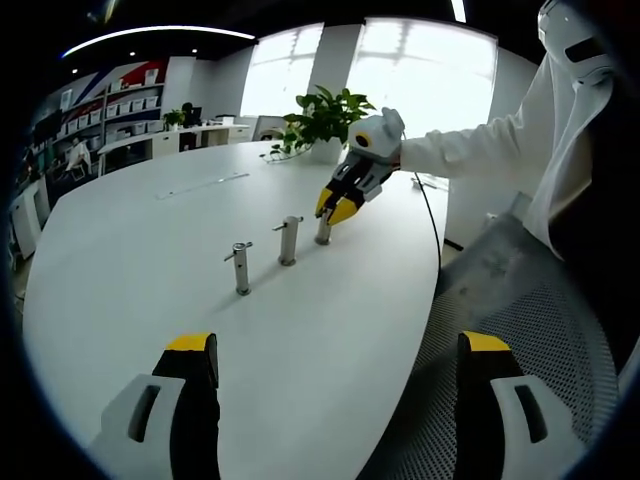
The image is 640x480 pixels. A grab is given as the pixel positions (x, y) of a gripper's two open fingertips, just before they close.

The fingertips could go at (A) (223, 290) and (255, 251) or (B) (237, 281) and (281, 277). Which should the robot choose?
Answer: A

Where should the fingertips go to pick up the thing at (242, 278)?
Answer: [[219, 275], [262, 263]]

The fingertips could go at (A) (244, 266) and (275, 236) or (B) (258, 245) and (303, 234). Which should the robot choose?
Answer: B

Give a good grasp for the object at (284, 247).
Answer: [[270, 231], [304, 252]]

